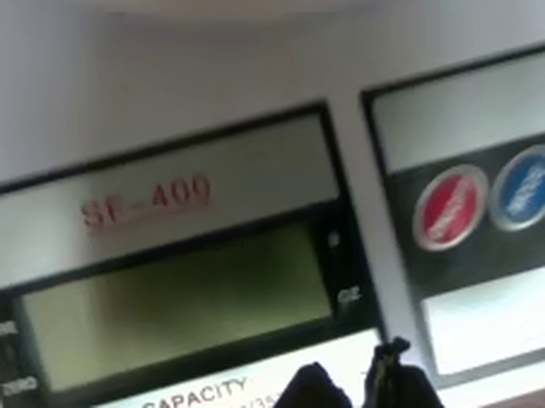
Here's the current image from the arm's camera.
**In terms of the image's left and right, which way does the scale at (456, 165) go to reach the LCD at (172, 307)?**
left

**Taking the scale at (456, 165) as the starting point, is the LCD at (172, 307) up or down in the frame?**
down

**Does the LCD at (172, 307) have a width below 4 centimeters?**
yep

